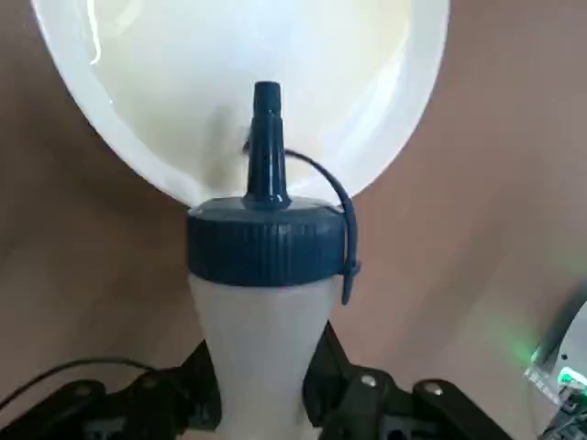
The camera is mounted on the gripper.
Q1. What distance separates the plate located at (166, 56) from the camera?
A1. The plate located at (166, 56) sits 14.5 cm from the camera.

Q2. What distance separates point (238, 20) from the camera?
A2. Point (238, 20) sits 15.4 cm from the camera.

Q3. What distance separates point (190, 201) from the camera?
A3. Point (190, 201) sits 16.1 cm from the camera.

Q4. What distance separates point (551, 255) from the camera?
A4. Point (551, 255) sits 40.0 cm from the camera.

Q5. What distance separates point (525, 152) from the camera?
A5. Point (525, 152) sits 30.5 cm from the camera.

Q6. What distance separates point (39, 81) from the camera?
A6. Point (39, 81) sits 13.1 cm from the camera.

